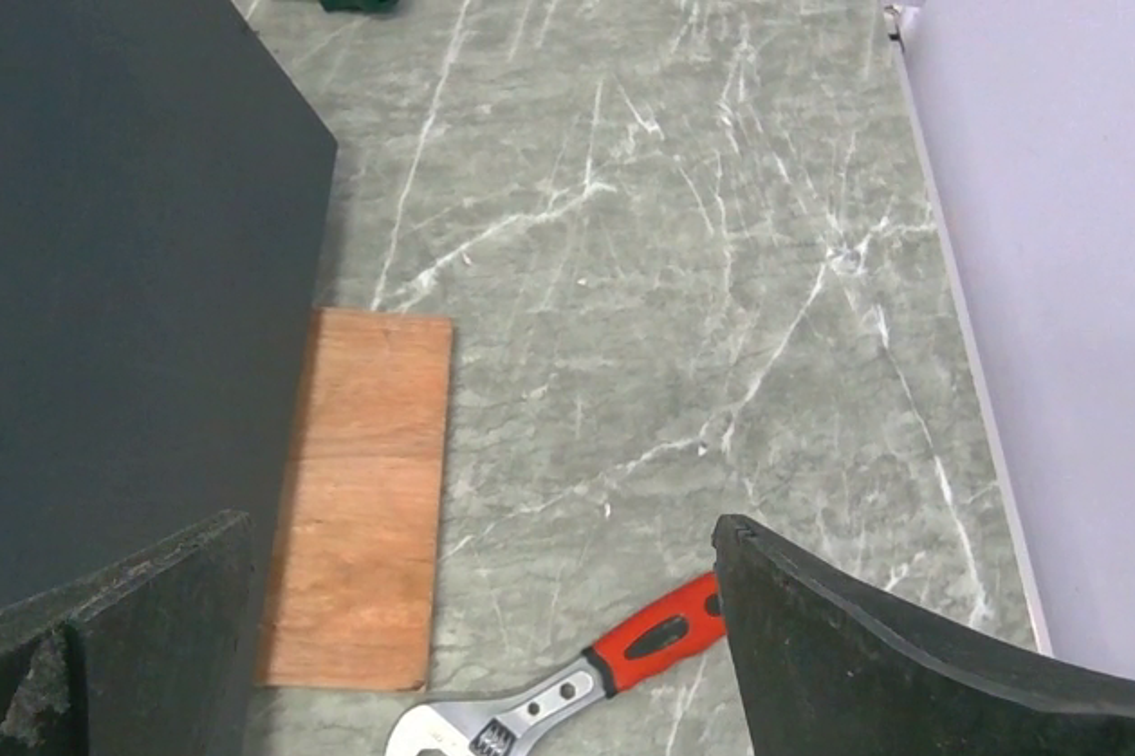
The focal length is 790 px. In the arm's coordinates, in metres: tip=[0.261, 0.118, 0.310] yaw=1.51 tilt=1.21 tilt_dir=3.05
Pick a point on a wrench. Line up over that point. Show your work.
Wrench: pixel (480, 731)
Going straight down, the gripper lands at: (460, 645)
Gap right in the image ≈ 0.012 m
Gap up in the image ≈ -0.045 m
Image right, in the arm's axes = (cos(yaw), sin(yaw)) = (cos(1.51), sin(1.51)) = (0.061, 0.998)
Image up, in the arm's axes = (-sin(yaw), cos(yaw)) = (-0.998, 0.061)
Move = gap right * image right + gap up * image up = 0.012 * (0.061, 0.998) + (-0.045) * (-0.998, 0.061) = (0.046, 0.009) m
New position = tip + move = (0.261, 0.118) + (0.046, 0.009) = (0.307, 0.127) m
Length of the move = sqrt(0.046^2 + 0.009^2) = 0.047 m
Already lined up (within 0.02 m)? 0.047 >= 0.02, so no
